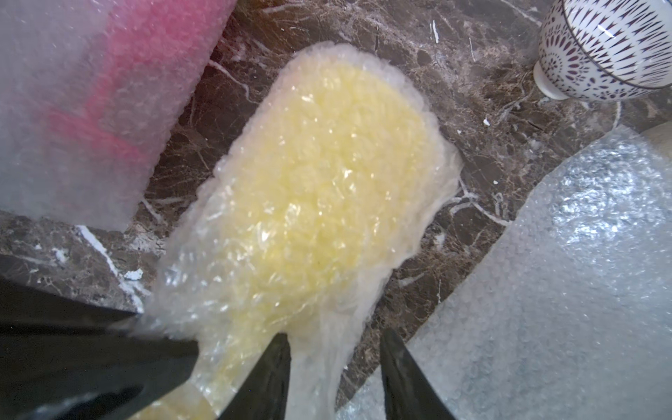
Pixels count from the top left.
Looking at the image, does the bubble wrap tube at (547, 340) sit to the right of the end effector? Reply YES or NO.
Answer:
YES
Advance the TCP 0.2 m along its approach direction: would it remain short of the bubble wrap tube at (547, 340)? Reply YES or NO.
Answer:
NO
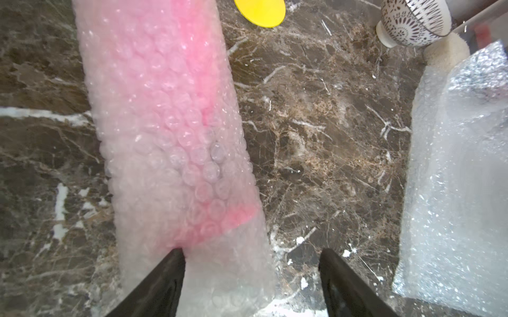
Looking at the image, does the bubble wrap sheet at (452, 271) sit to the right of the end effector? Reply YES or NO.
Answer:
YES
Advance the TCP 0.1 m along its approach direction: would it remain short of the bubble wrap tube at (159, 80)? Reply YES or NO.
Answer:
NO
